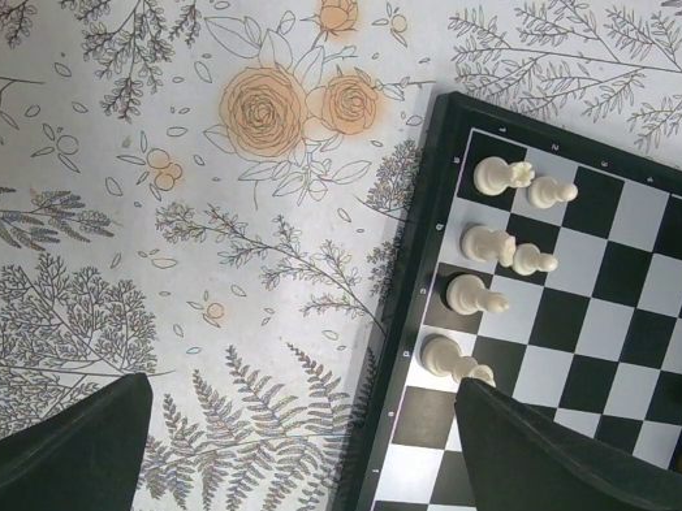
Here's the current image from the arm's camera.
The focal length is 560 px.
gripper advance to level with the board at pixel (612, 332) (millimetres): 111
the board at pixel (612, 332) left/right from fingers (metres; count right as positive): 0.17
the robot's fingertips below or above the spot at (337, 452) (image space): above
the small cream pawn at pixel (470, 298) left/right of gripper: right
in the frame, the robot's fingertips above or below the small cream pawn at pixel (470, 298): below
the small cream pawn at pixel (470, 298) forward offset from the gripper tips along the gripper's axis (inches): 4
